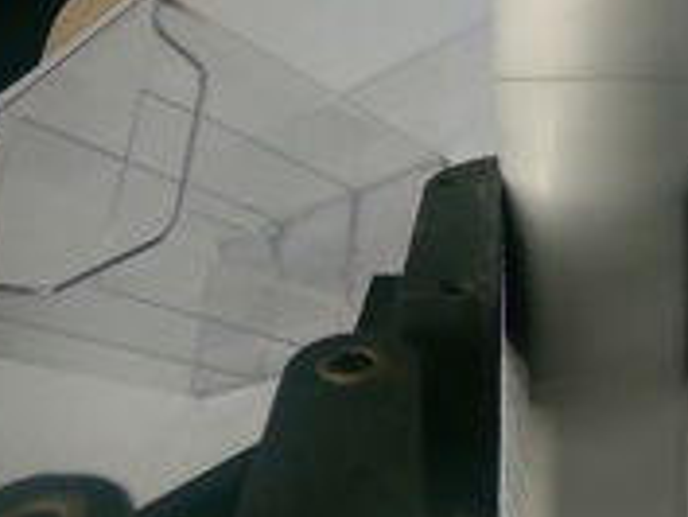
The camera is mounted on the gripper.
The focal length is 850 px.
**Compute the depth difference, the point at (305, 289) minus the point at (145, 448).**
-5.3 inches

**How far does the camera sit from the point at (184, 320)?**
9.7 inches

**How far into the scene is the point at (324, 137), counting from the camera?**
9.0 inches

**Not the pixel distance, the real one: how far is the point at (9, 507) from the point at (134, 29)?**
7.0 inches

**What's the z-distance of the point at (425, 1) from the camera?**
12.0 inches

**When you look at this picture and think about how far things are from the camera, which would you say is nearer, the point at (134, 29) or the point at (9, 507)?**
the point at (9, 507)

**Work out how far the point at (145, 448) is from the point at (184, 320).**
4.9 inches

